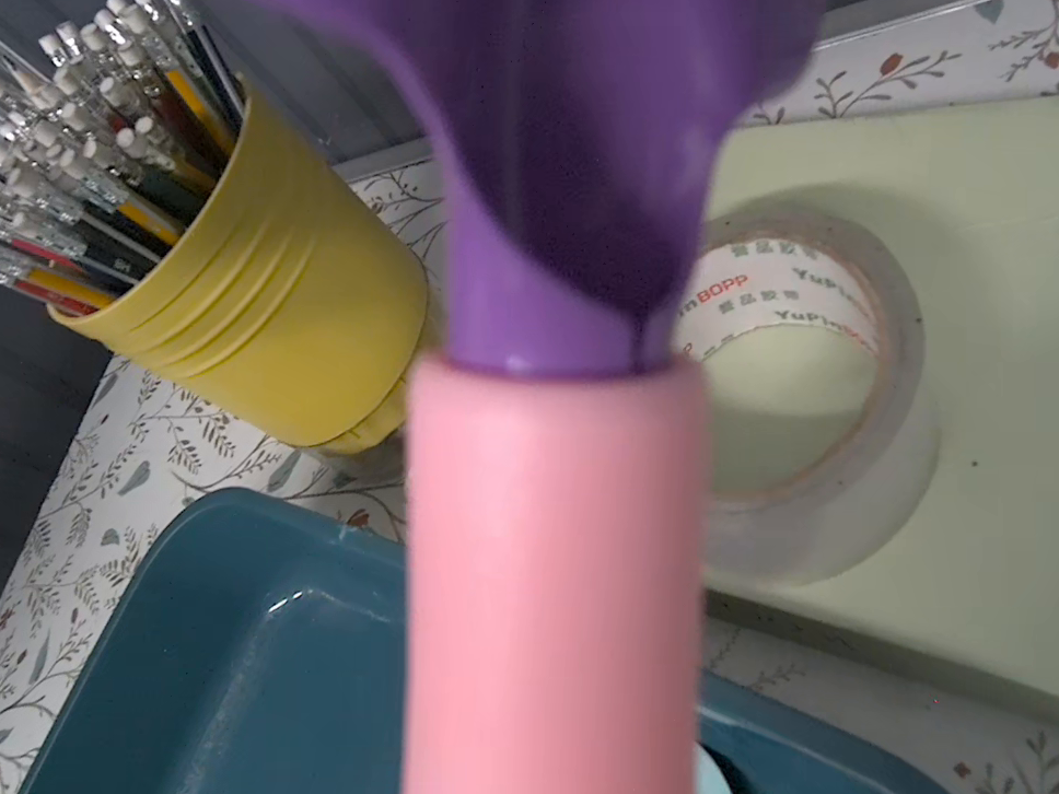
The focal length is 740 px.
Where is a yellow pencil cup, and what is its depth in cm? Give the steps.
Pixel: (286, 316)
Endpoints: (200, 396), (370, 211)
Apparent size = √((370 - 200)² + (396 - 211)²) = 251 px
Real size ≈ 9.9 cm
Depth = focal length × real size / apparent size = 740 × 9.9 / 251 = 29.2 cm
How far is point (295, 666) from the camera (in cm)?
34.2
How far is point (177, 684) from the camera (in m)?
0.33
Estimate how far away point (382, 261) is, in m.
0.31
